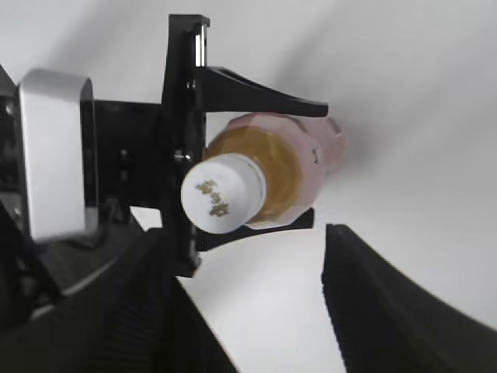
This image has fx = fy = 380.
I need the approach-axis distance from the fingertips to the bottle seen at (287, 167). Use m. 0.054 m.
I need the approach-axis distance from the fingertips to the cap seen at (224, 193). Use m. 0.023 m.
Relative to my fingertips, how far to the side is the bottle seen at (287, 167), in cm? 1.9 cm to the right.
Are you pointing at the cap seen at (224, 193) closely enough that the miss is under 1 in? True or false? True.
